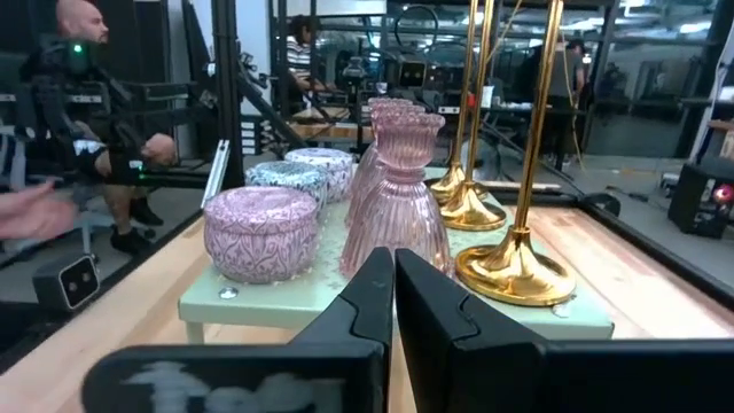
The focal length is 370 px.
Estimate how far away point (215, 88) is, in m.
0.73
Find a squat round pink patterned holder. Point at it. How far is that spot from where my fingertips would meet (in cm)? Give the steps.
Where the fingertips would meet: at (400, 269), depth ≈ 10.9 cm
Squat round pink patterned holder: at (260, 227), depth ≈ 18.5 cm
Forward = object depth - fingertip depth = 18.5 - 10.9 = 7.6 cm
Right of the fingertips ≈ -6.1 cm
Down from the fingertips ≈ -0.8 cm
Distance = √(forward² + right² + down²) = √(7.6² + (-6.1)² + (-0.8)²) = 9.8 cm
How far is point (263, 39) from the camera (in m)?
2.09
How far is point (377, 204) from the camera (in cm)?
20.6
